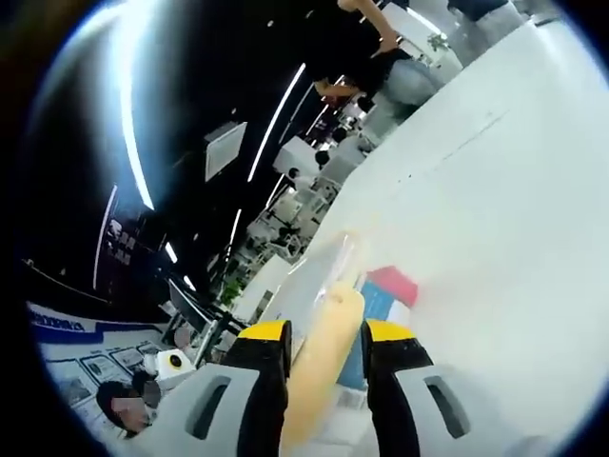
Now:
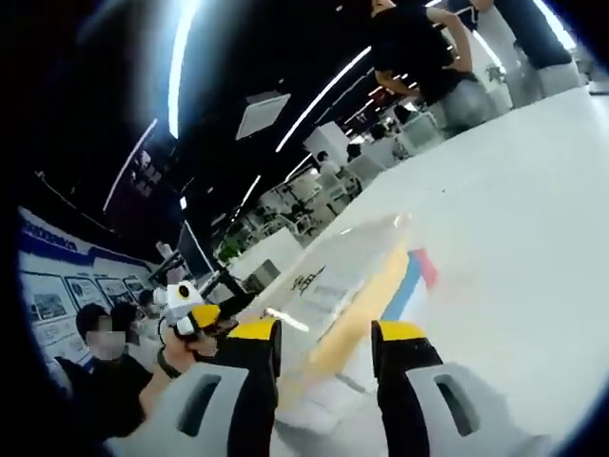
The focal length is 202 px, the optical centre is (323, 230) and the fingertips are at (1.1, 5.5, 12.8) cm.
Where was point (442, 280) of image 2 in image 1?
[421, 295]
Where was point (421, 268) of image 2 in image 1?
[394, 289]
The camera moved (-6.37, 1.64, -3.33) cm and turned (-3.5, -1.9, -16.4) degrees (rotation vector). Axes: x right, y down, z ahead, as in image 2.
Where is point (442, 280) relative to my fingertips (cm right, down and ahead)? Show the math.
Match in image 1: (421, 295)
Lens distortion: too large to triangulate
Estimated depth ≈ 21.3 cm
Right of the camera ≈ 14.7 cm
Down from the camera ≈ 6.1 cm
Offset = (right, down, depth) - fingertips = (14.7, 6.1, 21.3) - (1.1, 5.5, 12.8) = (13.6, 0.6, 8.5) cm
If I closed now, would that point be between the fingertips? no
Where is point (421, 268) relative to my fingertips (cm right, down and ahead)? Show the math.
Match in image 1: (394, 289)
Lens distortion: too large to triangulate
Estimated depth ≈ 18.8 cm
Right of the camera ≈ 10.1 cm
Down from the camera ≈ 3.8 cm
Offset = (right, down, depth) - fingertips = (10.1, 3.8, 18.8) - (1.1, 5.5, 12.8) = (9.0, -1.7, 6.0) cm
If I closed now, would that point be between the fingertips? no
